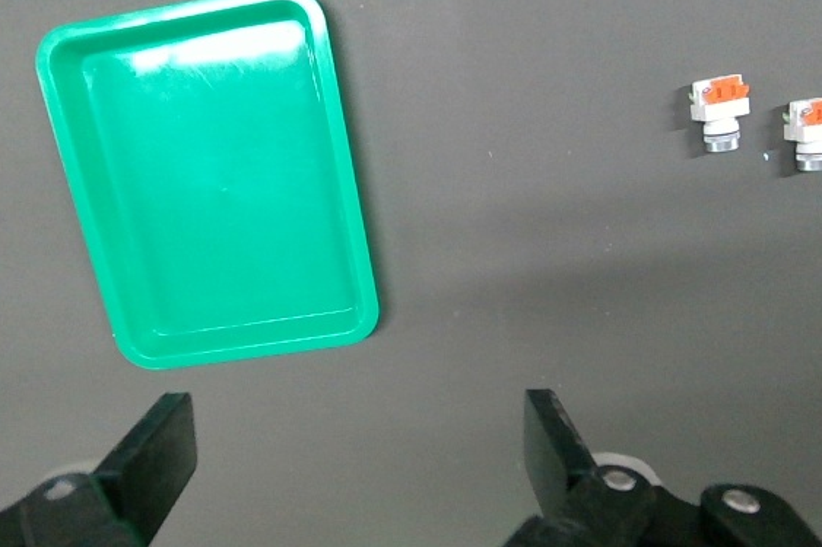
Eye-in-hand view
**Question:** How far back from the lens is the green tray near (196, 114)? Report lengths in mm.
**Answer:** 529 millimetres

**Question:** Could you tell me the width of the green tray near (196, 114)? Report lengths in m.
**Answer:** 0.264 metres

